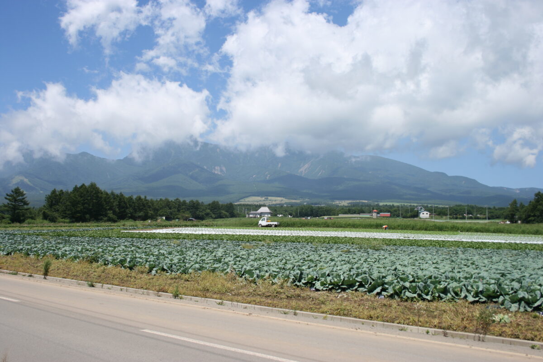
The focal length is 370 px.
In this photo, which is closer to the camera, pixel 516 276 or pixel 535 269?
pixel 516 276

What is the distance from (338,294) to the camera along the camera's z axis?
12.1m

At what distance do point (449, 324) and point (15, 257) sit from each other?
2405 centimetres

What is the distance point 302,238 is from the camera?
42062 millimetres

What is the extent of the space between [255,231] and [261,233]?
14.7 feet

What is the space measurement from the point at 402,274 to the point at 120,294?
978cm

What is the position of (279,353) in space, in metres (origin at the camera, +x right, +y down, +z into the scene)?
(0.15, 3.29, 7.03)

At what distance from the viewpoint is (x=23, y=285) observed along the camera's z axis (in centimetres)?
1443

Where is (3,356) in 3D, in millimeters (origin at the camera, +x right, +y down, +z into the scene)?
(-4782, 3141, 6586)

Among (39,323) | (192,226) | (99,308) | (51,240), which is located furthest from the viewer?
(192,226)

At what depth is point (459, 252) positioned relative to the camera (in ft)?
91.3

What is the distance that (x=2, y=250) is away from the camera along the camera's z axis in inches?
968

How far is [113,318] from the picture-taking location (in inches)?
376

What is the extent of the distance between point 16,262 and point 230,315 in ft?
54.0

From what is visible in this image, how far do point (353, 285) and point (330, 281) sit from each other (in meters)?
0.78

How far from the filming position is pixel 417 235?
51219mm

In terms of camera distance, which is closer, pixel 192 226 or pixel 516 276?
pixel 516 276

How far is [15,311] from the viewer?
9938 mm

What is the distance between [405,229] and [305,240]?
36009 mm

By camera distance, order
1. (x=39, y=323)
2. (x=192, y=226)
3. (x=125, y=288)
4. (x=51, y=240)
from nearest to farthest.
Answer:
(x=39, y=323)
(x=125, y=288)
(x=51, y=240)
(x=192, y=226)

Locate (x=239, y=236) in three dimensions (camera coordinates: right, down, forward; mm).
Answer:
(-3810, 6675, 44031)

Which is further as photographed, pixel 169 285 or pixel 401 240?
pixel 401 240

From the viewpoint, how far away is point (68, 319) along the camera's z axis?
936 centimetres
